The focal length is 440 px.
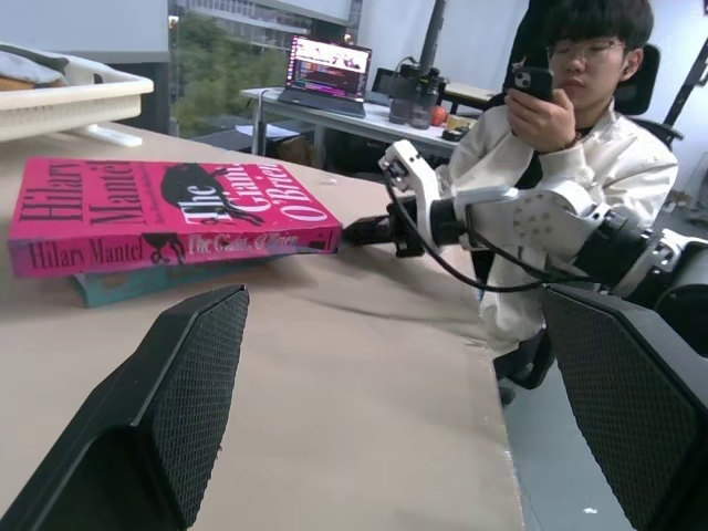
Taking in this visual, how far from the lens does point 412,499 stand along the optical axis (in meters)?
0.23

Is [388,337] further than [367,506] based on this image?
Yes

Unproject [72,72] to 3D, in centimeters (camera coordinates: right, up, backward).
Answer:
(-39.1, 27.1, -59.3)

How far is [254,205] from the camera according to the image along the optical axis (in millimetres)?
375

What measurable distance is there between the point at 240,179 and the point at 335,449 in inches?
10.82

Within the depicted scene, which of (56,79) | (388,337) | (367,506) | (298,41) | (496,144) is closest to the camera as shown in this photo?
(367,506)

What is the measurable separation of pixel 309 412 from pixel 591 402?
209mm

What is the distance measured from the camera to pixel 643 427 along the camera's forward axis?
6.7cm

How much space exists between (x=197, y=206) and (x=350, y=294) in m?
0.15

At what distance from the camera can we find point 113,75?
587 mm

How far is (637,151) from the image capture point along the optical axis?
88.0 centimetres

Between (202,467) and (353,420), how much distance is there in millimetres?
203

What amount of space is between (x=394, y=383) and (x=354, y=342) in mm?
48

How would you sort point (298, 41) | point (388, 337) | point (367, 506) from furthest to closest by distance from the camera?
point (298, 41)
point (388, 337)
point (367, 506)

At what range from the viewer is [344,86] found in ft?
5.33

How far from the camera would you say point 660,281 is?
0.34m

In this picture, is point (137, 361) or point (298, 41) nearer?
point (137, 361)

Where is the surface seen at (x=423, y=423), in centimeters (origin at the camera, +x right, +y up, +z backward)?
(4.3, -9.9, -27.7)

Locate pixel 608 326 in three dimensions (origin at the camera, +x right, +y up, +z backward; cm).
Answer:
(4.5, -1.1, -7.7)

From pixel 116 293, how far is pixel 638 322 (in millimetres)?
335

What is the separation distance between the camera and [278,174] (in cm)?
45.4

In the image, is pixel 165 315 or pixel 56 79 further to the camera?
pixel 56 79

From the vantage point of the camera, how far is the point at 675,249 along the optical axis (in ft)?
1.13
